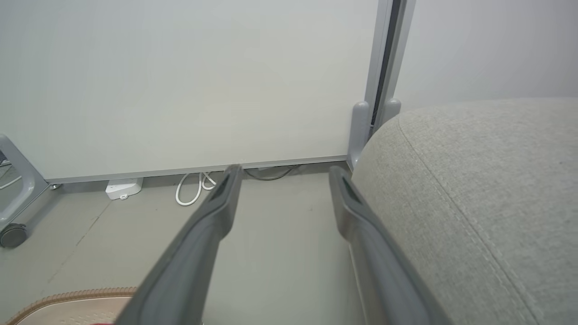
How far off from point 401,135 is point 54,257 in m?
0.797

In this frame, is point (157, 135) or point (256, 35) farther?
point (157, 135)

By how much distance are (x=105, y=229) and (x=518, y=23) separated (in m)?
1.098

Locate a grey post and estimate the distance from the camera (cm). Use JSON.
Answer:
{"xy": [361, 131], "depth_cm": 58.3}

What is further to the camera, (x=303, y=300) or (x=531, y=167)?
(x=303, y=300)

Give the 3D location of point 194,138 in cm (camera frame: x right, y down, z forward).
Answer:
(-24.1, -5.9, 57.2)

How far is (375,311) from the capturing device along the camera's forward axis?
0.188 ft

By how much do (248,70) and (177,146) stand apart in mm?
284

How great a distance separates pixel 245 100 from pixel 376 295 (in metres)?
0.510

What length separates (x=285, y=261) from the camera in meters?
0.481

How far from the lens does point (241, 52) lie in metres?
0.454

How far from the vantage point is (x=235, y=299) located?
427mm

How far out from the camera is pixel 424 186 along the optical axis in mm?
195

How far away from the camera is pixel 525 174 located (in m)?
0.157

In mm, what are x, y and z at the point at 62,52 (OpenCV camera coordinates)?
(-464, -224, 429)

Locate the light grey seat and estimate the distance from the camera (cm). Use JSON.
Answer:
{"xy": [487, 181], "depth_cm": 16.5}

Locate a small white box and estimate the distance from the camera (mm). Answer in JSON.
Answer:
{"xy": [122, 187], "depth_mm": 657}

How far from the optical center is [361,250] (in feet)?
0.223

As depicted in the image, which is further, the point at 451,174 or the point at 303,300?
the point at 303,300

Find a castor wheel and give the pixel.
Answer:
(13, 234)

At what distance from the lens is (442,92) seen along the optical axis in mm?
533
